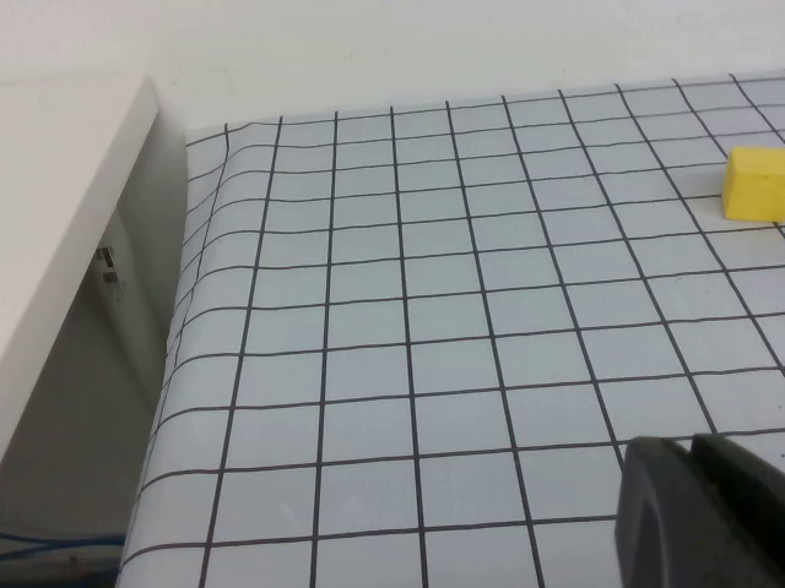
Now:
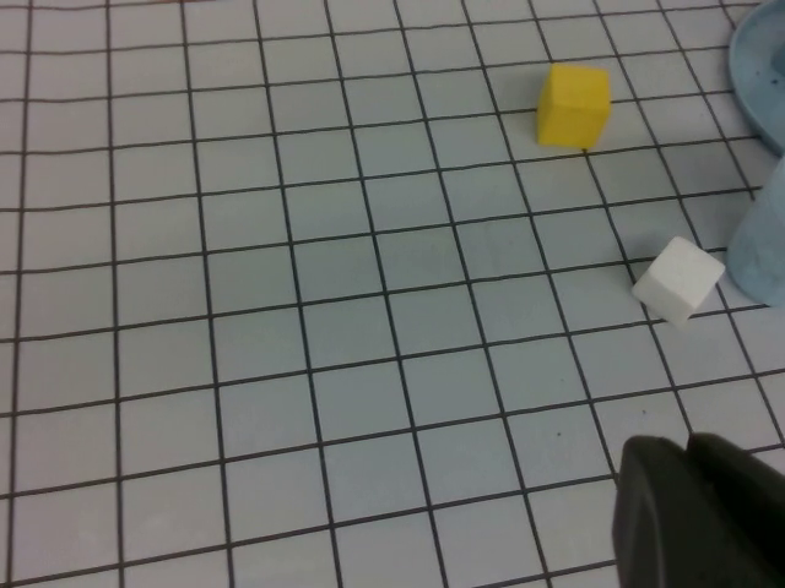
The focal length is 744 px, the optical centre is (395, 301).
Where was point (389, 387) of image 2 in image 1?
[585, 404]
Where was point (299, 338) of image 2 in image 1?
[492, 362]
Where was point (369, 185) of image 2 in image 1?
[558, 251]
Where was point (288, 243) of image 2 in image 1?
[481, 292]
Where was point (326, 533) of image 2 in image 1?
[523, 527]
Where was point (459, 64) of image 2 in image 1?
[639, 167]
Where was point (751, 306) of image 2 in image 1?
out of view
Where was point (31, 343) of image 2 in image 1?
[253, 358]
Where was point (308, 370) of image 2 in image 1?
[501, 387]
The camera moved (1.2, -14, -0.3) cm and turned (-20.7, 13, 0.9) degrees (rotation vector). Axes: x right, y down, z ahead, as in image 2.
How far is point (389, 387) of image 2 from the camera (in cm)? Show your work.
In image 1: (585, 404)
Lens distortion: small
With the camera's turn undone = (585, 404) rotated by (20.7, -13, -0.9) degrees = (412, 130)
Parallax in y = 130 - 387 = -257 px
Pixels from centre = 130 - 301 = -171 px
Depth = (focal length * move down - pixels from centre * move ahead) / parallax = (744 * (-14) - (-171) * (-0.3)) / (-257) = (-10416 - 51.3) / (-257) = -10467.3 / (-257) = 40.7 cm
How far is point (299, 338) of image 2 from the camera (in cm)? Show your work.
In image 1: (492, 362)
Lens distortion: small
With the camera's turn undone = (492, 362) rotated by (20.7, -13, -0.9) degrees = (320, 86)
Parallax in y = 86 - 338 = -252 px
Pixels from centre = 86 - 301 = -215 px
Depth = (focal length * move down - pixels from centre * move ahead) / parallax = (744 * (-14) - (-215) * (-0.3)) / (-252) = (-10416 - 64.5) / (-252) = -10480.5 / (-252) = 41.6 cm
